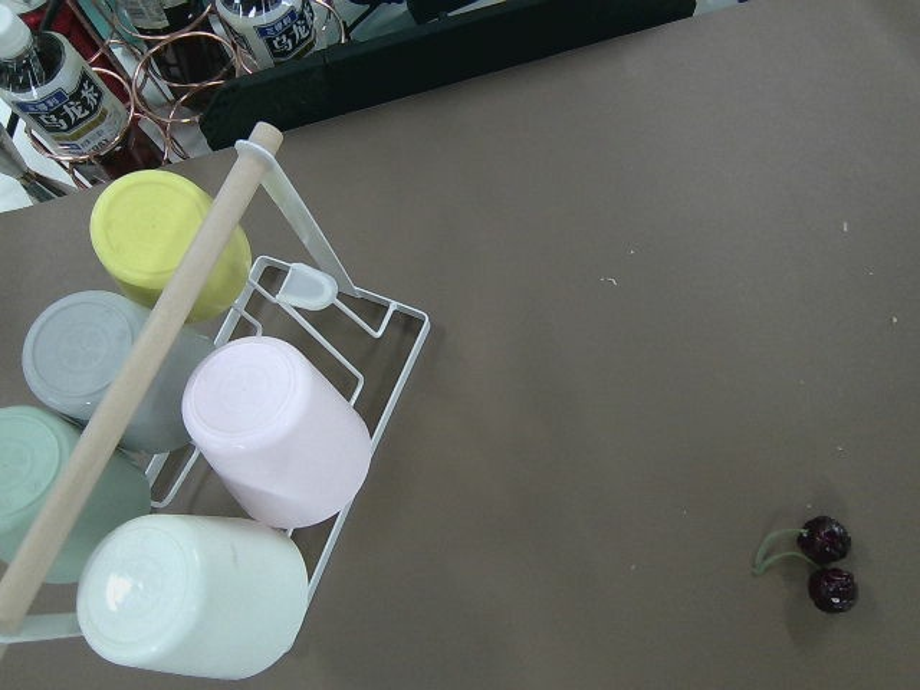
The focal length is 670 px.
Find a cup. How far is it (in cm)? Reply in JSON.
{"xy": [285, 442], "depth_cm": 28.0}
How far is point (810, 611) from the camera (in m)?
0.39
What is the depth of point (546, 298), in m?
0.46
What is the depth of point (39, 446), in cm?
28.3
